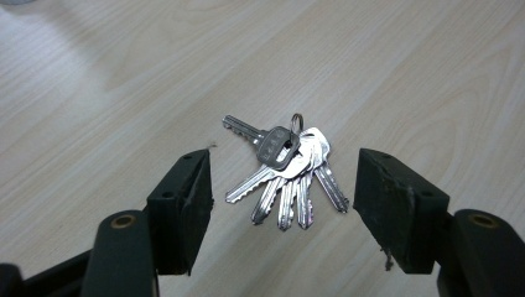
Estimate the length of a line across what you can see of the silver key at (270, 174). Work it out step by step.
Actual span ≈ 5.4 cm
Endpoints: (226, 198), (311, 154)
Span in the image = √((311 - 226)² + (198 - 154)²) = 96 px
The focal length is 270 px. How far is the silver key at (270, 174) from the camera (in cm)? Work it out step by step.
Distance = focal length × actual span / span in the image = 270 × 5.4 / 96 = 15.2 cm
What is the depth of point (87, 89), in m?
0.18
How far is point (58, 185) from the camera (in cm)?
15.5
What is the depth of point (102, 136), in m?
0.17
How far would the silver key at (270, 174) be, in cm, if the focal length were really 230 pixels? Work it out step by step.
Distance = focal length × actual span / span in the image = 230 × 5.4 / 96 = 12.9 cm
